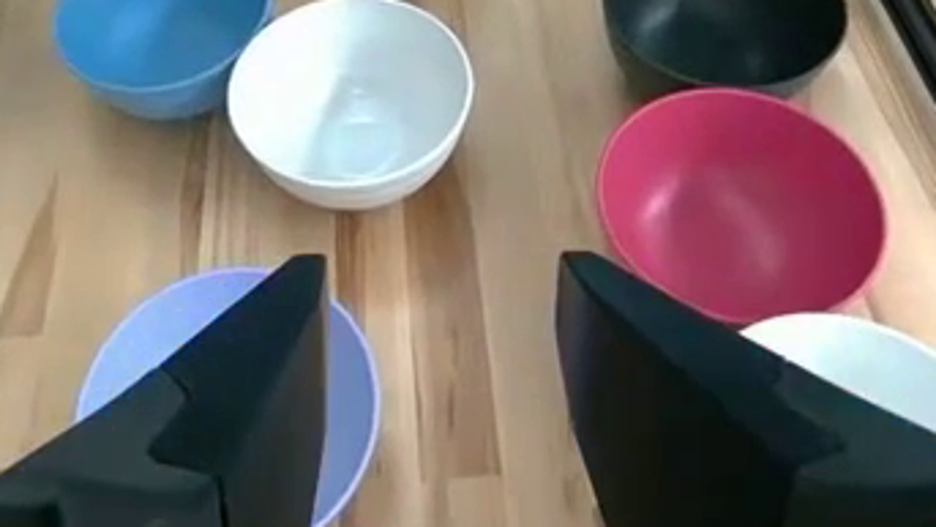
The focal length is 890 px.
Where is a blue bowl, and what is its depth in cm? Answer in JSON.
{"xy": [167, 4], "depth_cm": 65.7}
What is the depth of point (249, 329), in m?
0.083
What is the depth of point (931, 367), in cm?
42.2
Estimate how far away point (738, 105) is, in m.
0.527
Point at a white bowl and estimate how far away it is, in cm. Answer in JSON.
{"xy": [356, 69], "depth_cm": 60.2}
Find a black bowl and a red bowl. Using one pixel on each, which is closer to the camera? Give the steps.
Black bowl: at (724, 9), depth ≈ 61.7 cm
Red bowl: at (743, 206), depth ≈ 53.9 cm
Depths: 53.9 < 61.7
Closer to the camera: red bowl
